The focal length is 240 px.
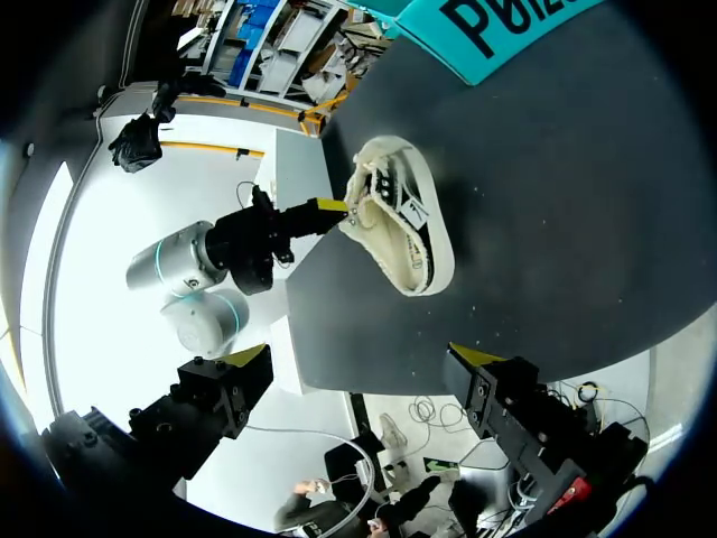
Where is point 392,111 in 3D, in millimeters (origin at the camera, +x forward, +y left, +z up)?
(370, -61, 289)

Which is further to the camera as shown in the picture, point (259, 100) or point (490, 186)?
point (259, 100)

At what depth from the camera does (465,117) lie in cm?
25.2

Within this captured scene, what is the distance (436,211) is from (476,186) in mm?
62

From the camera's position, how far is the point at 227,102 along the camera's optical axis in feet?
4.559

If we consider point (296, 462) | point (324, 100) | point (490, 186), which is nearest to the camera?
point (490, 186)

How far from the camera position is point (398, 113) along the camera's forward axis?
0.358 meters

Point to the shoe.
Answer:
(399, 229)

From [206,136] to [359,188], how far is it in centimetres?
220.2

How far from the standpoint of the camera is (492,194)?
236mm

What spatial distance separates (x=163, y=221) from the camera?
1.233 metres

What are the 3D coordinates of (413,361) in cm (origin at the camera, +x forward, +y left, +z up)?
(33.2, -8.2, -14.4)

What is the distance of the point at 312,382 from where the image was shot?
0.639 meters

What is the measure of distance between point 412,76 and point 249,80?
8.032ft

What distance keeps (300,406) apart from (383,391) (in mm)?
1351

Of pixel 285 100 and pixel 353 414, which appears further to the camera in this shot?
pixel 285 100

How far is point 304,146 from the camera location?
0.559m

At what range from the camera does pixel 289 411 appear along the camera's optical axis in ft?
4.435
